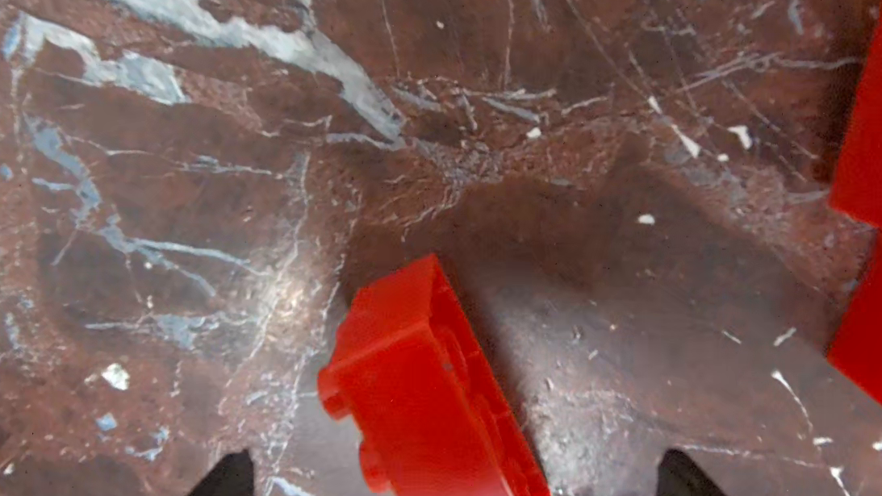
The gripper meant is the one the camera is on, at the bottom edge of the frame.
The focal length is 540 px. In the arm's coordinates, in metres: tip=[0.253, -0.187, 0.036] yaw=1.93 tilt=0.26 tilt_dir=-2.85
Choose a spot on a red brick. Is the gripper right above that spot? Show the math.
Red brick: pixel (416, 363)
Where the gripper would land: (446, 480)
Gap right in the picture ~ -0.005 m
Gap up in the picture ~ 0.021 m
Picture right, in the arm's axes = (cos(yaw), sin(yaw)) = (cos(1.93), sin(1.93)) = (-0.352, 0.936)
Picture up, in the arm's axes = (-sin(yaw), cos(yaw)) = (-0.936, -0.352)
Move = gap right * picture right + gap up * picture up = -0.005 * (-0.352, 0.936) + 0.021 * (-0.936, -0.352) = (-0.018, -0.012) m
Target = tip + move = (0.253, -0.187) + (-0.018, -0.012) = (0.235, -0.199) m
Distance to move = sqrt((-0.018)**2 + (-0.012)**2) = 0.022 m
Lined up (within 0.02 m)? 0.022 >= 0.02, so no
